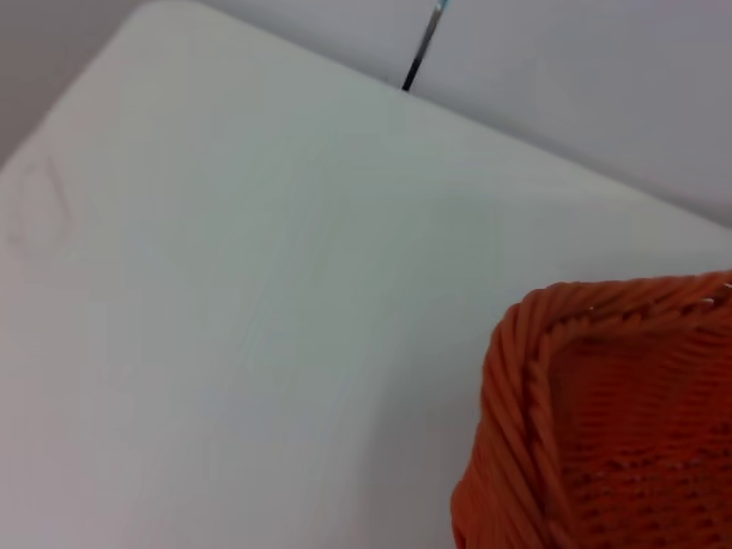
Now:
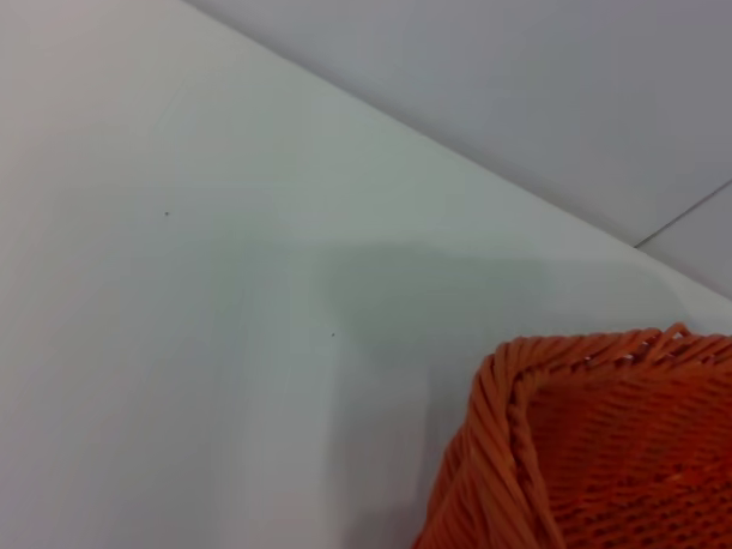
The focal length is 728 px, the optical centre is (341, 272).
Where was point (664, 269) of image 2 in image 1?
out of view
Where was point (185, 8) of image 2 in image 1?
[555, 160]
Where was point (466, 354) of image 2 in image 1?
out of view
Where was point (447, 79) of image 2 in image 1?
out of view
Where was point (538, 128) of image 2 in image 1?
out of view
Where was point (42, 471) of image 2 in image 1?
out of view
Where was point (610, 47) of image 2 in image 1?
out of view
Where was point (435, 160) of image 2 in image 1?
out of view
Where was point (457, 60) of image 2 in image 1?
out of view
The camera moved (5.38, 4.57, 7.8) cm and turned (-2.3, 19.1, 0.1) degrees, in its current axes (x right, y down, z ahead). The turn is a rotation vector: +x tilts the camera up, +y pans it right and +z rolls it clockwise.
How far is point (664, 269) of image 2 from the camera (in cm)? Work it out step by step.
In image 1: out of view, so can't triangulate
Depth ≈ 46.4 cm
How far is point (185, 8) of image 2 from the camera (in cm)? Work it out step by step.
In image 1: (555, 160)
Lens distortion: small
Corrected for the turn = (555, 160) rotated by (2.3, -19.1, -0.1) degrees = (307, 135)
Shift in y = 135 − 8 = 127 px
Pixels from centre = 135 − 272 = -137 px
Depth = (focal length × move down − pixels from centre × move ahead) / shift = (728 × 4.57 − (-137) × 7.8) / 127 = (3326.96 − (-1068.6)) / 127 = 4395.56 / 127 = 34.6 cm
